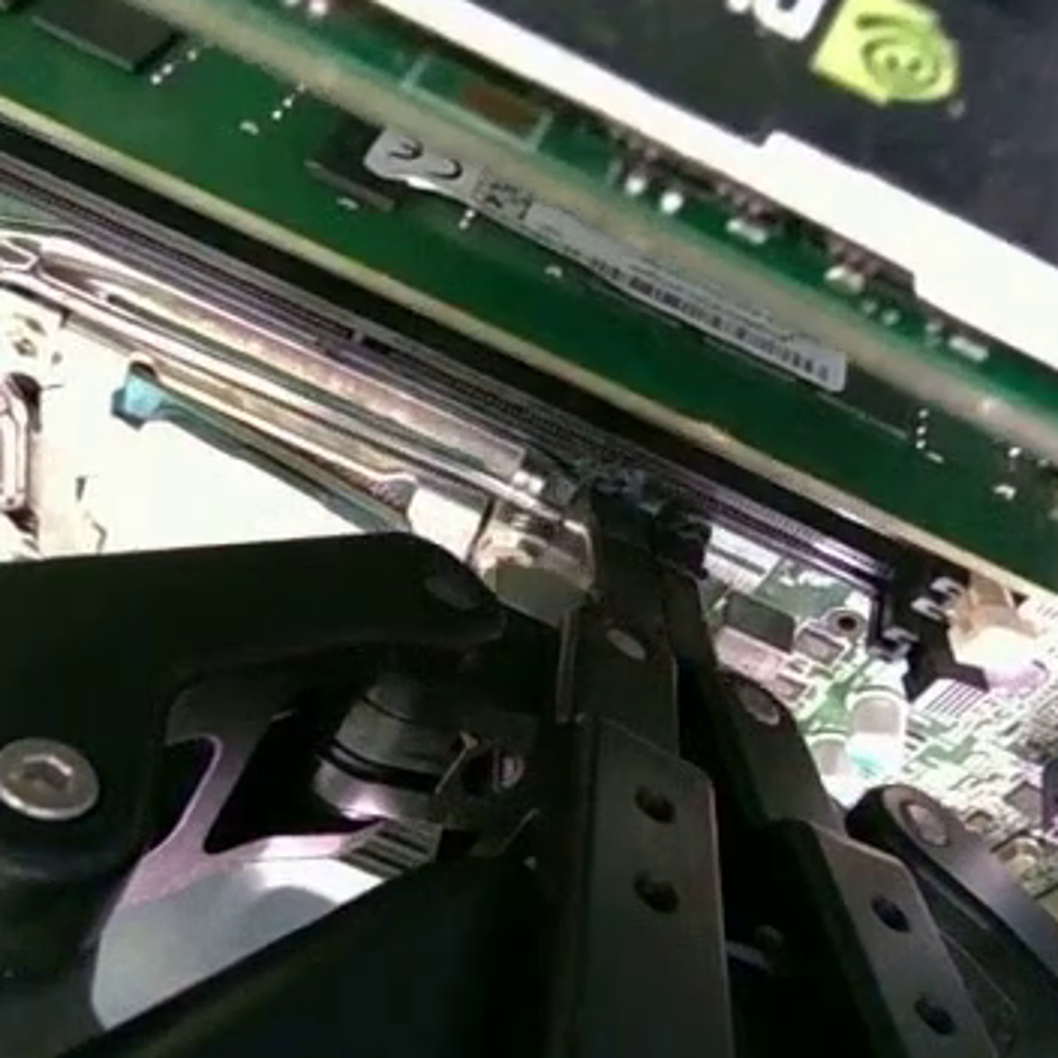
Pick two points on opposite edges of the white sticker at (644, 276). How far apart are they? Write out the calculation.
Real size ~ 4.7 cm
Edge pixels: (374, 145), (845, 373)
Apparent size = sqrt((845 - 374)**2 + (373 - 145)**2) = 523 px
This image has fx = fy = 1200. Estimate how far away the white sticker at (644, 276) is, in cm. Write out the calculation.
Depth = focal length * real size / apparent size = 1200 * 4.7 / 523 = 10.8 cm
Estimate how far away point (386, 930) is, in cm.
7.8
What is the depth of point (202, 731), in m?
0.093
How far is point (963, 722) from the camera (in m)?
0.169
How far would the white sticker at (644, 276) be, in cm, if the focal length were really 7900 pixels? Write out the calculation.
Depth = focal length * real size / apparent size = 7900 * 4.7 / 523 = 71.0 cm
